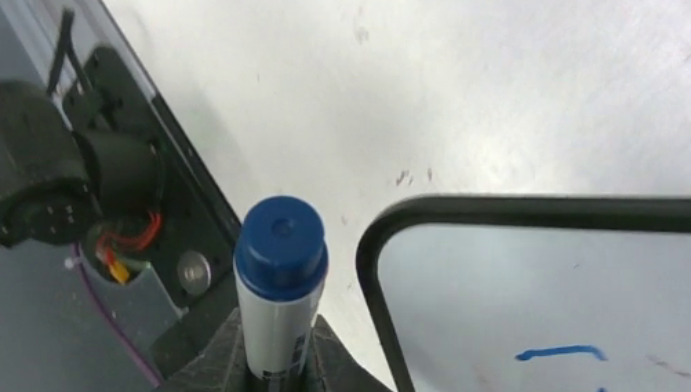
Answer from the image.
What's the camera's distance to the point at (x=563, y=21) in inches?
approximately 11.6 inches
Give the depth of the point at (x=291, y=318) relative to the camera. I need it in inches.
approximately 3.5 inches
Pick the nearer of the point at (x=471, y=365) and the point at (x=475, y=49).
the point at (x=471, y=365)
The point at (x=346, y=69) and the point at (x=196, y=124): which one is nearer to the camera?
the point at (x=346, y=69)
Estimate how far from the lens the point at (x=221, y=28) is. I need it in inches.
approximately 15.6 inches
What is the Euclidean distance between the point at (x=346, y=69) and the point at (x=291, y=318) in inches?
approximately 11.0 inches
